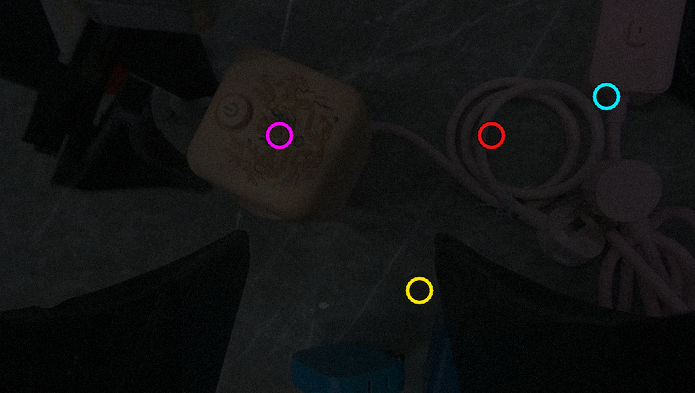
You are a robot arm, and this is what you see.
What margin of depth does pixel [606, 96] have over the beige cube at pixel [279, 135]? 10.2 centimeters
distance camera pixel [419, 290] 25.7 centimeters
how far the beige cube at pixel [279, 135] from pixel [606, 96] 22.3 centimeters
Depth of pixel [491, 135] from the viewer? 26.0 centimeters
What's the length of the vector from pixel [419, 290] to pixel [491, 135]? 12.5 centimeters
